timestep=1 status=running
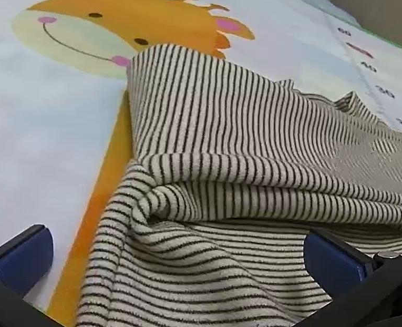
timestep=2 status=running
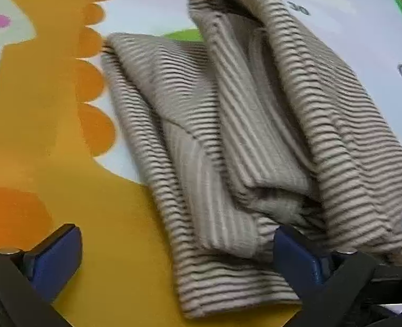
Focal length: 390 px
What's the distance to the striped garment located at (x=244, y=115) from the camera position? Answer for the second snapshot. roughly 7.2 inches
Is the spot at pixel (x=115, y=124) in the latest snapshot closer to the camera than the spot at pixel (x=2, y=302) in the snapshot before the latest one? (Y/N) N
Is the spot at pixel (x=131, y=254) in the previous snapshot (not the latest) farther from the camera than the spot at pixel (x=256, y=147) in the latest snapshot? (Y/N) N
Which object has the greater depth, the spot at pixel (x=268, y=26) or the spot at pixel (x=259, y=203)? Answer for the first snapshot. the spot at pixel (x=268, y=26)
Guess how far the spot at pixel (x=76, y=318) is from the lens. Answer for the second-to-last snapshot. roughly 4.8 inches
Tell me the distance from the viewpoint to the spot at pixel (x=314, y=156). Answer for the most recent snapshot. roughly 6.8 inches
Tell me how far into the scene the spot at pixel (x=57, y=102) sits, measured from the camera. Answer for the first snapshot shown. roughly 9.2 inches
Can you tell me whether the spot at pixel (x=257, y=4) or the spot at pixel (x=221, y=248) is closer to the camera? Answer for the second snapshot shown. the spot at pixel (x=221, y=248)
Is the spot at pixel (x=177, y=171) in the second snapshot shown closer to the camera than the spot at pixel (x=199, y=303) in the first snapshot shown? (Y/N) N
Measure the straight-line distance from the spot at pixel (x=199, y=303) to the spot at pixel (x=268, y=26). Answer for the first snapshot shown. roughly 19.1 inches
